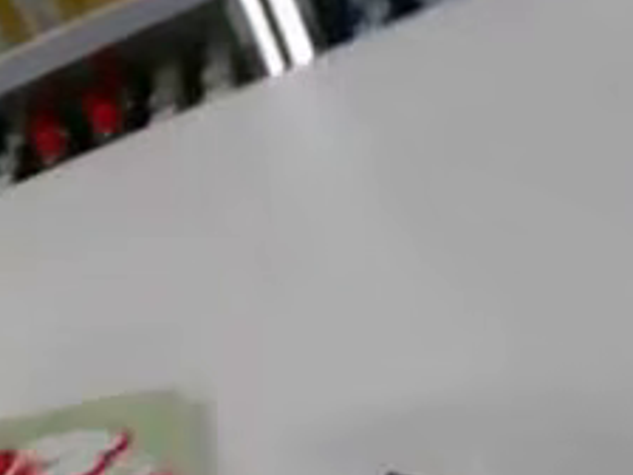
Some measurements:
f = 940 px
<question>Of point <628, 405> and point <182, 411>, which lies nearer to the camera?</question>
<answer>point <628, 405></answer>
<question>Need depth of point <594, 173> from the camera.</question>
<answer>roughly 36.7 centimeters</answer>
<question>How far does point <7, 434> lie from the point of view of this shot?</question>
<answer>roughly 35.8 centimeters</answer>
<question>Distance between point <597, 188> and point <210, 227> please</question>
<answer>roughly 16.7 centimeters</answer>
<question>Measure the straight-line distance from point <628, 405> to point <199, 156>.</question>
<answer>roughly 27.5 centimeters</answer>
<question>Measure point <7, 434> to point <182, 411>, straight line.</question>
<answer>roughly 7.7 centimeters</answer>
